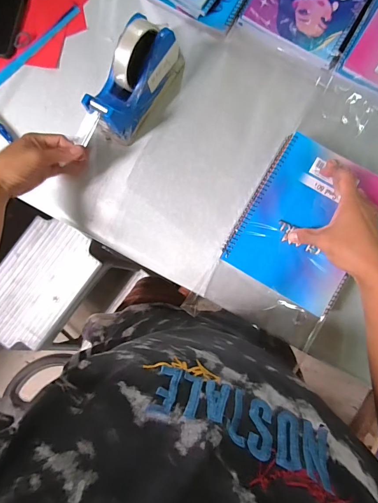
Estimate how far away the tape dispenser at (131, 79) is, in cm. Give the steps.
Edge pixels: (157, 26), (85, 146)
Actual size ≈ 19.5 cm
Size in the image = √((157 - 85)² + (146 - 26)²) = 140 px
Focal length ≈ 320 px
Depth = focal length × actual size / size in the image = 320 × 19.5 / 140 = 44.6 cm
